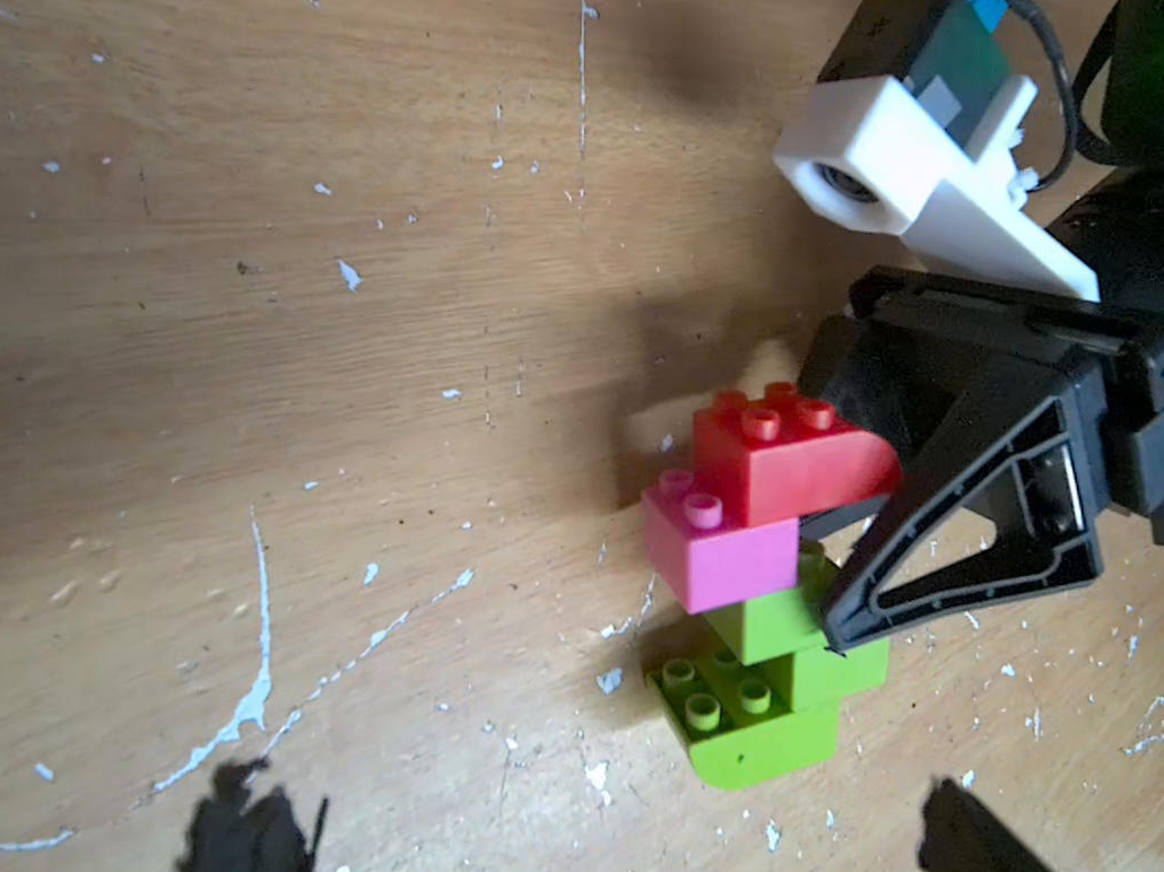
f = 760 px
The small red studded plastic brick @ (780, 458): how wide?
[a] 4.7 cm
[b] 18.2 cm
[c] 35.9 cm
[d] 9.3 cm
[a] 4.7 cm
